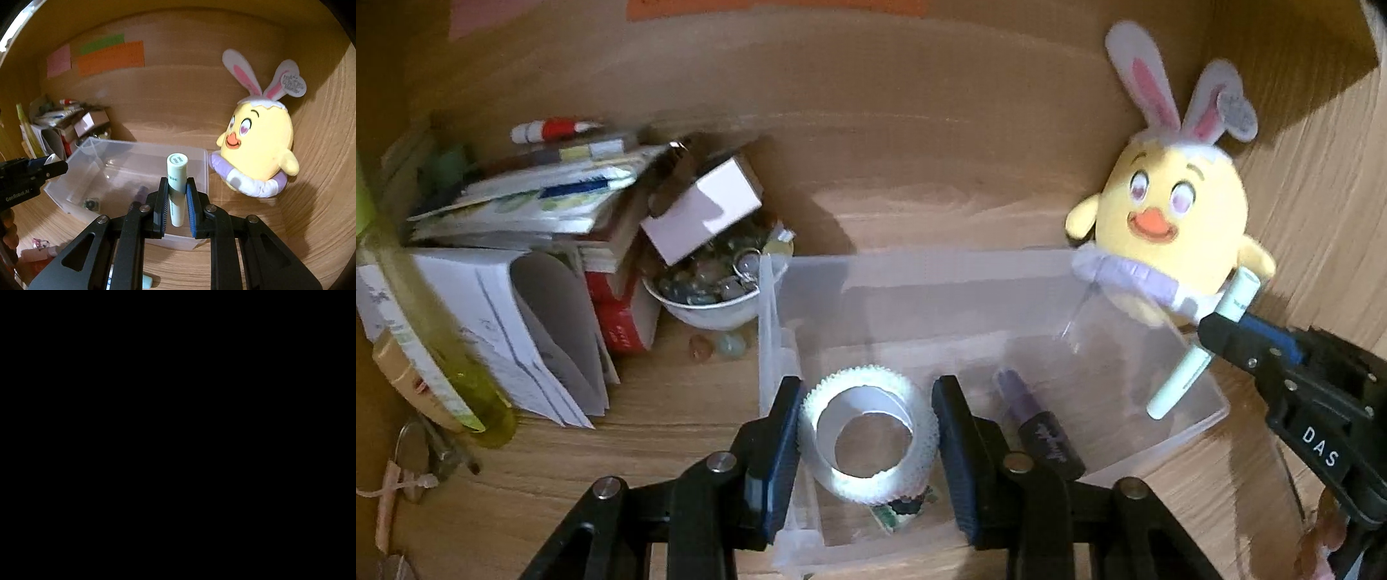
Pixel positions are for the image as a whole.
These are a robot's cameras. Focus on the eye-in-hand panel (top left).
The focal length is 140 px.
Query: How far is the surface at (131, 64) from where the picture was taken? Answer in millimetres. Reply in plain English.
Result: Somewhere near 261 millimeters.
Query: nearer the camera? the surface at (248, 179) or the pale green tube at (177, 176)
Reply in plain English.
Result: The pale green tube at (177, 176) is in front.
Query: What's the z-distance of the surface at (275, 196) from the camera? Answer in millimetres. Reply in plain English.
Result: 227 millimeters.
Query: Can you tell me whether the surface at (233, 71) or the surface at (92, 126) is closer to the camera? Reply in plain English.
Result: It looks like the surface at (233, 71) is nearer.
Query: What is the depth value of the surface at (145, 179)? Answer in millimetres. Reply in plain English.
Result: It's roughly 281 millimeters from the lens.
